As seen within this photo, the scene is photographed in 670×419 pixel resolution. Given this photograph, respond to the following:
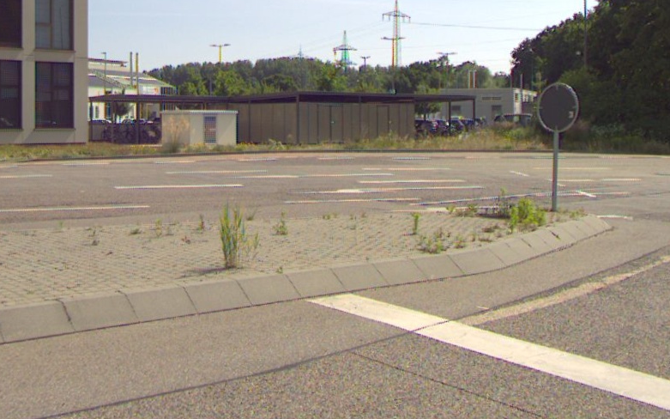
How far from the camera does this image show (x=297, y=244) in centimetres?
777

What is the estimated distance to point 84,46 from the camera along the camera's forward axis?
125ft

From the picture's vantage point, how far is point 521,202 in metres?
11.4

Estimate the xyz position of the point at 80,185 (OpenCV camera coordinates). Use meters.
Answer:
(-4.76, -0.39, 15.32)

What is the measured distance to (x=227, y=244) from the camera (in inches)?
285

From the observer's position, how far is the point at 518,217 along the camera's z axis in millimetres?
10397

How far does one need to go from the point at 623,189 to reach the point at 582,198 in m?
2.62

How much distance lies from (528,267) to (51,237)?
428 cm

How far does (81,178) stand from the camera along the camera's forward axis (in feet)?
54.9

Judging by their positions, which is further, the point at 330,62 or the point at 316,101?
the point at 330,62

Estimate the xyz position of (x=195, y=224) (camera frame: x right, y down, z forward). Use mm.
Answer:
(-1442, 159, 8617)

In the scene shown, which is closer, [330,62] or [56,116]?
[56,116]

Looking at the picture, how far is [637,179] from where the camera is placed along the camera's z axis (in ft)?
65.4

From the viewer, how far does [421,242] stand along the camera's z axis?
8.19 m

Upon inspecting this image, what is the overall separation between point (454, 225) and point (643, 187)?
365 inches

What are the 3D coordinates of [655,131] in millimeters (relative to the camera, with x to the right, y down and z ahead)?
(14877, -3771, 44125)

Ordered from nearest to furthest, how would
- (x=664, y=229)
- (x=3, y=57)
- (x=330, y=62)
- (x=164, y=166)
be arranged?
(x=664, y=229)
(x=164, y=166)
(x=3, y=57)
(x=330, y=62)

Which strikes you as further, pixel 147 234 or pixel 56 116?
pixel 56 116

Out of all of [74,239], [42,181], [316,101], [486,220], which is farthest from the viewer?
[316,101]

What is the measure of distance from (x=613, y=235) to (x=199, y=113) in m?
33.4

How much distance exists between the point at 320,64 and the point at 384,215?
200 feet

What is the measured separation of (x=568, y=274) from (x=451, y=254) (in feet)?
3.29

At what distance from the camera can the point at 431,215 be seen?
964 centimetres
